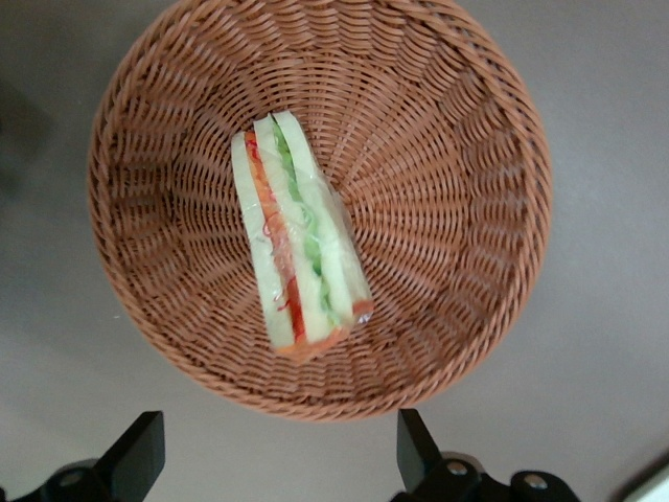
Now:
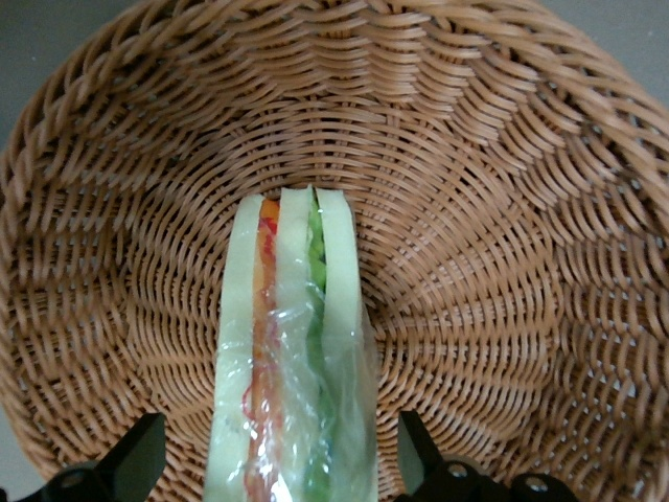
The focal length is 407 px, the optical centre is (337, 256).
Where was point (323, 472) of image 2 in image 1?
[314, 244]
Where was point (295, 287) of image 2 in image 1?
[275, 168]
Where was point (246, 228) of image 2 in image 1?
[239, 150]
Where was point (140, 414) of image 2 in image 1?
[215, 314]
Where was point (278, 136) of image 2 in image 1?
[242, 94]
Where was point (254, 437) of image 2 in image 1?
[273, 241]
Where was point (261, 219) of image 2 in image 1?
[246, 142]
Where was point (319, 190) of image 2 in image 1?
[274, 114]
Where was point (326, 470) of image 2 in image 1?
[316, 243]
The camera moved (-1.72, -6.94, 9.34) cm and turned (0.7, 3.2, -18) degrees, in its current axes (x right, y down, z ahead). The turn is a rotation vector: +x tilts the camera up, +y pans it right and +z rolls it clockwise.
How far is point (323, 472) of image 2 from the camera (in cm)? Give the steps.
Match in image 1: (314, 244)
Lens distortion: small
Without the rotation = (314, 244) rotated by (-0.7, -3.2, 18) degrees = (296, 239)
Disparity in y = 239 - 472 = -233 px
Pixels from centre = 239 - 256 = -17 px
Depth = (focal length · move down - pixels from centre · move ahead) / disparity = (407 · (-6.94) - (-17) · 9.34) / (-233) = (-2824.58 - (-158.78)) / (-233) = -2665.8 / (-233) = 11.4 cm
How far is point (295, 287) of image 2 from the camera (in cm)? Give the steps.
Match in image 1: (275, 168)
Lens distortion: small
Without the rotation = (275, 168) rotated by (-0.7, -3.2, 18) degrees = (282, 154)
Disparity in y = 154 - 287 = -133 px
Pixels from centre = 154 - 256 = -102 px
Depth = (focal length · move down - pixels from centre · move ahead) / disparity = (407 · (-6.94) - (-102) · 9.34) / (-133) = (-2824.58 - (-952.68)) / (-133) = -1871.9 / (-133) = 14.1 cm
